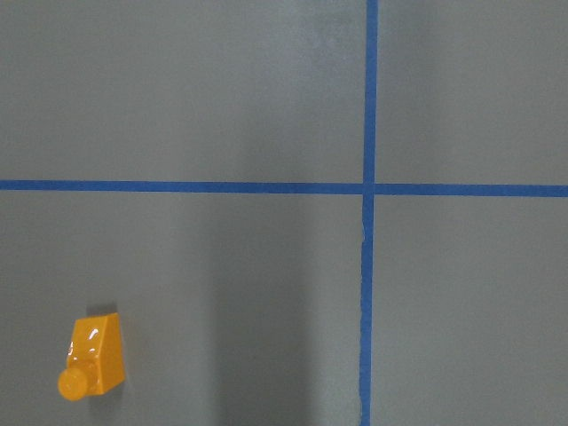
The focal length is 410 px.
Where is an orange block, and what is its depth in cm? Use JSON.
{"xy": [93, 372], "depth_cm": 34.6}
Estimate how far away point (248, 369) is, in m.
0.37
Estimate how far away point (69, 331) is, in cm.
39.3
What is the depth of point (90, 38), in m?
0.40
